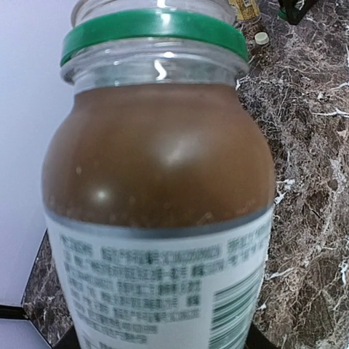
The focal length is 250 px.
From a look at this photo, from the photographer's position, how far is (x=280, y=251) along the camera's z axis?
12.17 inches

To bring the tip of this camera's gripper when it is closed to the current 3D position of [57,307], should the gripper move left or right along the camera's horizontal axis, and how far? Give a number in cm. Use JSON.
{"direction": "left", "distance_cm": 25.2}

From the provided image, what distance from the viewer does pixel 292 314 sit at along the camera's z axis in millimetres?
266

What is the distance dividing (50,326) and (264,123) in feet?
2.017

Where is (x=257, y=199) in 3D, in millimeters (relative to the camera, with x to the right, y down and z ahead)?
(17, 5, 48)

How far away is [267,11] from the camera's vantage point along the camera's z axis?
496mm

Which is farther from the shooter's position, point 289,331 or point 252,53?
point 252,53

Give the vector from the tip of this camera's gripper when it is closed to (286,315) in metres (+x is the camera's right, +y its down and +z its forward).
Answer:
(0.154, 0.128, 0.177)

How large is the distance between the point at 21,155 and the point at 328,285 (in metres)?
0.651

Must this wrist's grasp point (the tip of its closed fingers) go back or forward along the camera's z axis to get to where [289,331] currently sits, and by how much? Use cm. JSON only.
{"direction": "forward", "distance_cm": 16.5}

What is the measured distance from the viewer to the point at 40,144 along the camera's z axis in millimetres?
558

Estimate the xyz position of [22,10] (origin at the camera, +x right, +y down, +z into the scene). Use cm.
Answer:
(-35.7, -39.8, 42.9)

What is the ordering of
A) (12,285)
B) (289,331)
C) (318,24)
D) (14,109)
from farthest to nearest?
(12,285), (14,109), (318,24), (289,331)

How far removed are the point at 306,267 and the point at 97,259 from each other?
1.060 feet

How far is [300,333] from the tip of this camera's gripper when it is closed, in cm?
27.5

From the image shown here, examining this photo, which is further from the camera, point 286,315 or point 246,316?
point 286,315

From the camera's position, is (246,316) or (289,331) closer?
(246,316)

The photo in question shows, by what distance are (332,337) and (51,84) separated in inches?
29.23

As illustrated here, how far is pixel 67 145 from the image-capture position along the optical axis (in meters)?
0.046

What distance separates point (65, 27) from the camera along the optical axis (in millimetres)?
535

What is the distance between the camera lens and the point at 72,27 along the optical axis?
1.797 ft

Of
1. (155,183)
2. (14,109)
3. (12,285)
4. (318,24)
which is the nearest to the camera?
(155,183)

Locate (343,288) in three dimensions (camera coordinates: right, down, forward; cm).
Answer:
(21.8, 14.3, 24.5)

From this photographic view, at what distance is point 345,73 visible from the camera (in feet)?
1.134

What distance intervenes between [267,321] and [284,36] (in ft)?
1.718

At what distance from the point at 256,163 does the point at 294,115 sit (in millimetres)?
382

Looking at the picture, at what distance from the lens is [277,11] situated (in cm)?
47.9
